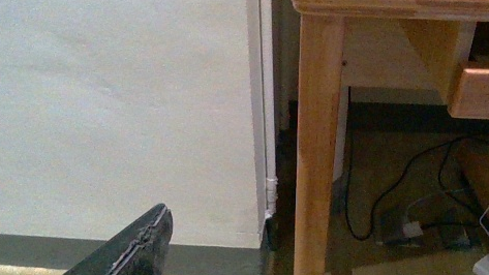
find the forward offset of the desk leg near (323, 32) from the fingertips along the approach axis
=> Roughly 269 millimetres ahead of the tips.
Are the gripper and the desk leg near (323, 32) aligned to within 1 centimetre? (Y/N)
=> N
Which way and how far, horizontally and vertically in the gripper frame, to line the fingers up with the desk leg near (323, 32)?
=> The gripper should go 12 millimetres to the right and 29 millimetres down.
